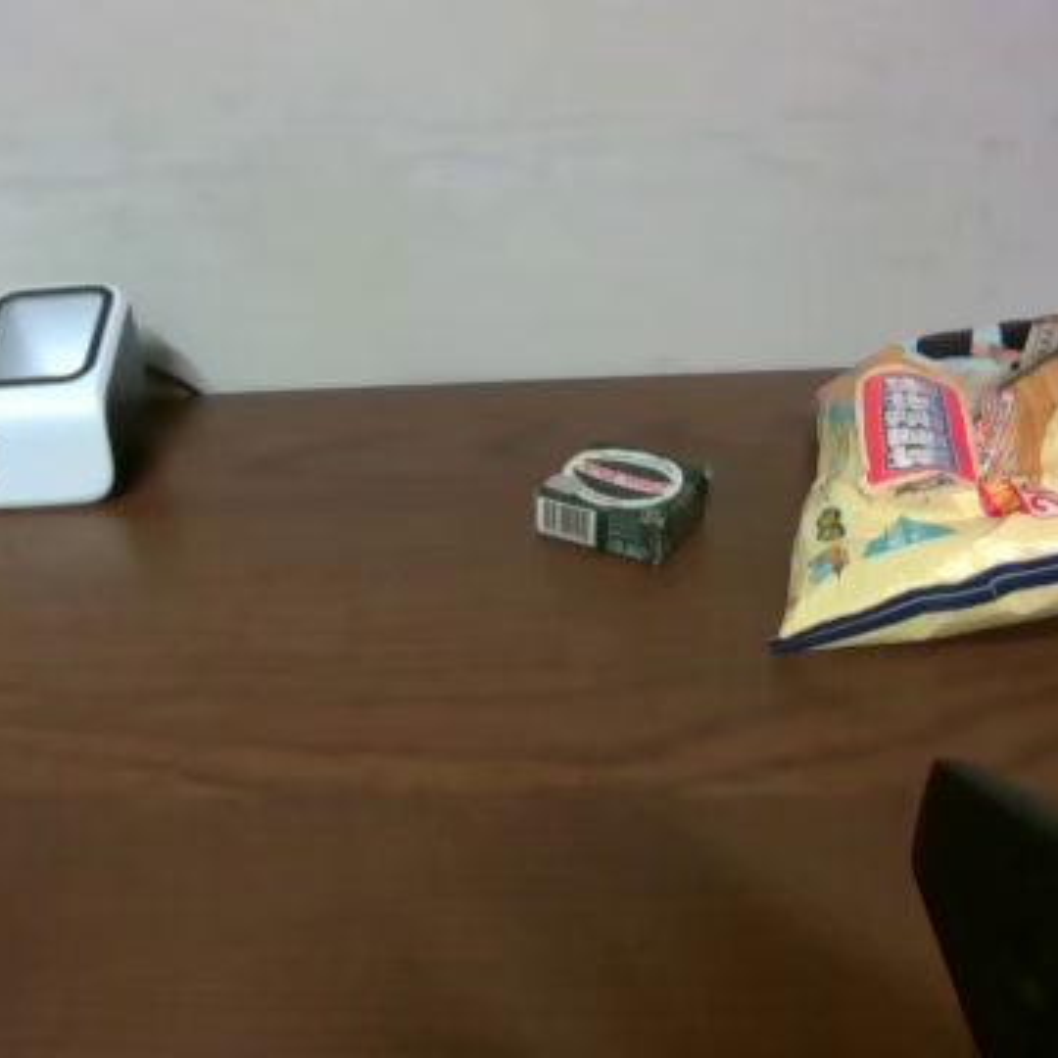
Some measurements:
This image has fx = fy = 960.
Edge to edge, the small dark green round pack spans 7 cm.
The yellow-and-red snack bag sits 37 cm from the camera.
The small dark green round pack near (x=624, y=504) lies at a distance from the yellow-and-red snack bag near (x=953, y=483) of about 13 cm.
